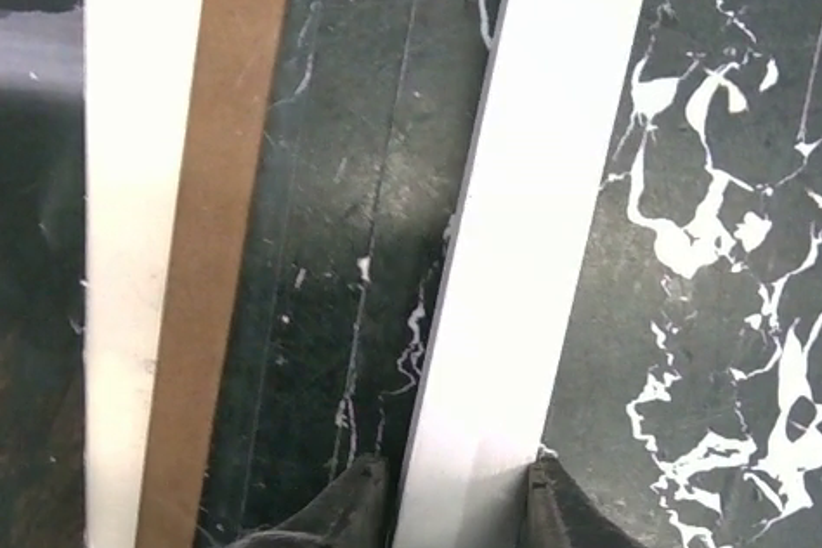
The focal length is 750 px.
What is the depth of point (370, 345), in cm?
14.8
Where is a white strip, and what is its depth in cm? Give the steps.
Pixel: (571, 0)
Opposite edges: (429, 361), (550, 389)
Span in the image = sqrt((550 - 429)^2 + (389 - 361)^2) = 124 px
Actual span ≈ 2.4 cm
Depth = focal length * actual span / span in the image = 750 * 2.4 / 124 = 14.5 cm
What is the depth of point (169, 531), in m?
0.148
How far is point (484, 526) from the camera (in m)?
0.149
